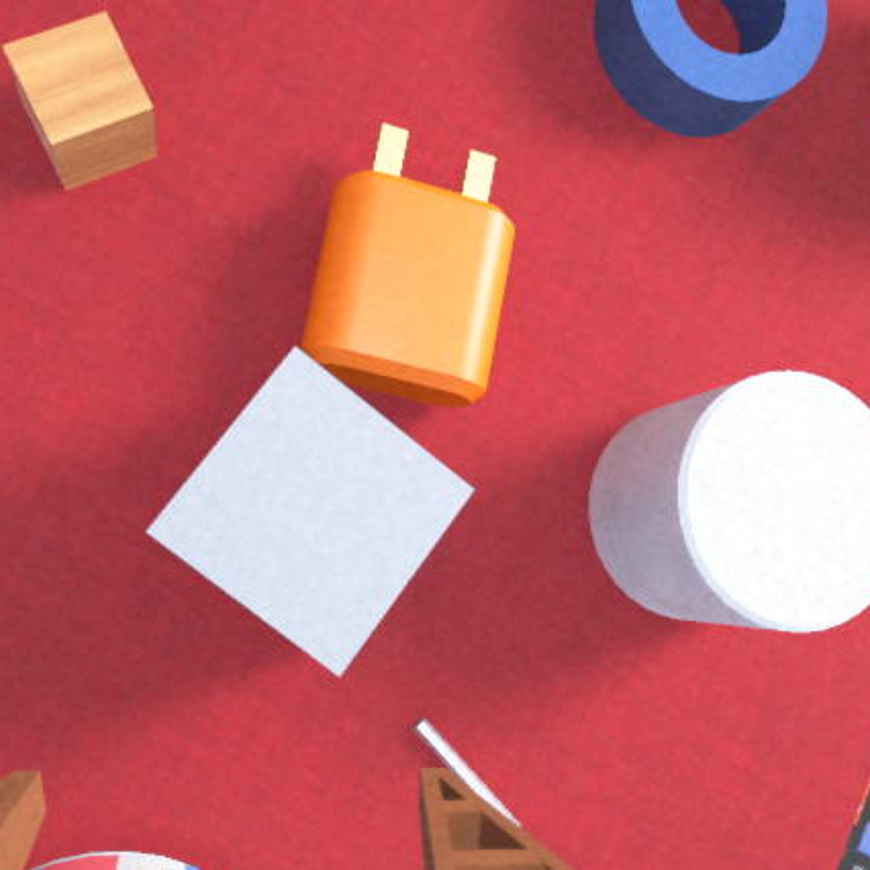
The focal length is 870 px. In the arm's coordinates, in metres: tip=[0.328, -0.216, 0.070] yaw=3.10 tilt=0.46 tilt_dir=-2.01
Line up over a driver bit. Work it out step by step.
Driver bit: pixel (456, 764)
Going straight down, the gripper lands at: (213, 702)
Error right in the image ≈ 0.056 m
Error up in the image ≈ -0.016 m
Image right, in the arm's axes = (cos(yaw), sin(yaw)) = (cos(3.10), sin(3.10)) = (-0.999, 0.042)
Image up, in the arm's axes = (-sin(yaw), cos(yaw)) = (-0.042, -0.999)
Move = error right * image right + error up * image up = 0.056 * (-0.999, 0.042) + (-0.016) * (-0.042, -0.999) = (-0.055, 0.018) m
Goal = tip + move = (0.328, -0.216) + (-0.055, 0.018) = (0.273, -0.198) m
Length of the move = sqrt((-0.055)^2 + 0.018^2) = 0.058 m
Lined up to begin with (within 0.02 m)? 0.058 >= 0.02, so no
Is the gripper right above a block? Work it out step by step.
Block: pixel (313, 511)
Going straight down, the gripper lands at: (213, 702)
Error right in the image ≈ 0.016 m
Error up in the image ≈ 0.041 m
Image right, in the arm's axes = (cos(yaw), sin(yaw)) = (cos(3.10), sin(3.10)) = (-0.999, 0.042)
Image up, in the arm's axes = (-sin(yaw), cos(yaw)) = (-0.042, -0.999)
Move = error right * image right + error up * image up = 0.016 * (-0.999, 0.042) + 0.041 * (-0.042, -0.999) = (-0.018, -0.040) m
Goal = tip + move = (0.328, -0.216) + (-0.018, -0.040) = (0.310, -0.256) m
Length of the move = sqrt((-0.018)^2 + (-0.040)^2) = 0.044 m
Lined up (within 0.02 m)? 0.044 >= 0.02, so no
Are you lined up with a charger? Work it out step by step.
Charger: pixel (411, 280)
Going straight down, the gripper lands at: (213, 702)
Error right in the image ≈ 0.041 m
Error up in the image ≈ 0.094 m
Image right, in the arm's axes = (cos(yaw), sin(yaw)) = (cos(3.10), sin(3.10)) = (-0.999, 0.042)
Image up, in the arm's axes = (-sin(yaw), cos(yaw)) = (-0.042, -0.999)
Move = error right * image right + error up * image up = 0.041 * (-0.999, 0.042) + 0.094 * (-0.042, -0.999) = (-0.045, -0.092) m
Goal = tip + move = (0.328, -0.216) + (-0.045, -0.092) = (0.283, -0.308) m
Length of the move = sqrt((-0.045)^2 + (-0.092)^2) = 0.102 m
Lined up (within 0.02 m)? 0.102 >= 0.02, so no
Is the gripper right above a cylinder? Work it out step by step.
Cylinder: pixel (752, 505)
Going straight down, the gripper lands at: (213, 702)
Error right in the image ≈ 0.108 m
Error up in the image ≈ 0.044 m
Image right, in the arm's axes = (cos(yaw), sin(yaw)) = (cos(3.10), sin(3.10)) = (-0.999, 0.042)
Image up, in the arm's axes = (-sin(yaw), cos(yaw)) = (-0.042, -0.999)
Move = error right * image right + error up * image up = 0.108 * (-0.999, 0.042) + 0.044 * (-0.042, -0.999) = (-0.110, -0.039) m
Goal = tip + move = (0.328, -0.216) + (-0.110, -0.039) = (0.218, -0.255) m
Length of the move = sqrt((-0.110)^2 + (-0.039)^2) = 0.117 m
Lined up (within 0.02 m)? 0.117 >= 0.02, so no
